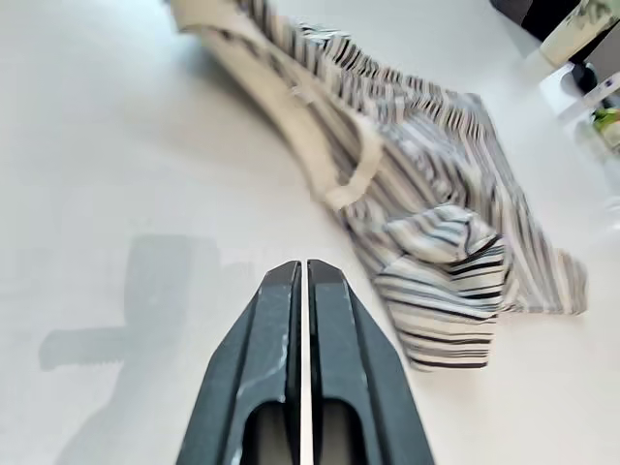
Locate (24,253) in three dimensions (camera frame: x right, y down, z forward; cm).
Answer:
(-14.0, 0.2, 14.4)

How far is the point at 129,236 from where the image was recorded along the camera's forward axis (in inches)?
6.49

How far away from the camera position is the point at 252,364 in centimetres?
6.0

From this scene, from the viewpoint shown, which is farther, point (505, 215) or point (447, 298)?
point (505, 215)

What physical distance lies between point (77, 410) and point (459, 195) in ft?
1.065

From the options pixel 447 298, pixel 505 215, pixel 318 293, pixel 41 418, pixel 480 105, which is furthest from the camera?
pixel 480 105

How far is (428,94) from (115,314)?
39.4 cm

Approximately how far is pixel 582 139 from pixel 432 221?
0.632 metres

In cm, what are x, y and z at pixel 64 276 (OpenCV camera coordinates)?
(-12.1, 1.3, 14.5)

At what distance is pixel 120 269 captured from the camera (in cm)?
15.6

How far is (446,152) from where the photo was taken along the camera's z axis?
312mm

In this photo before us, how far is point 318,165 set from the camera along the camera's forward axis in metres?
0.238

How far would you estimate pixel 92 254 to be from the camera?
0.505 ft

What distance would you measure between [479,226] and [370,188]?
3.46 inches

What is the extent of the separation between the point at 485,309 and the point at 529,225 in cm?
18.2

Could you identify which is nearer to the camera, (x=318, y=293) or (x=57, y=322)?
(x=318, y=293)

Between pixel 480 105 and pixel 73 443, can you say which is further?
pixel 480 105

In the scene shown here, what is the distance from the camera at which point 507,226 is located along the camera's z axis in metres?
0.309

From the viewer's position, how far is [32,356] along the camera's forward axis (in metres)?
0.128

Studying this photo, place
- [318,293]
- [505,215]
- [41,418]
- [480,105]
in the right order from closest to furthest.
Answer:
[318,293]
[41,418]
[505,215]
[480,105]

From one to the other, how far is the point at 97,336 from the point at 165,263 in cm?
4.7

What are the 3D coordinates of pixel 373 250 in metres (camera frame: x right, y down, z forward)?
(0.049, 0.001, 0.222)

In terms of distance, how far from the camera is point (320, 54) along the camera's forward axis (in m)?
0.255
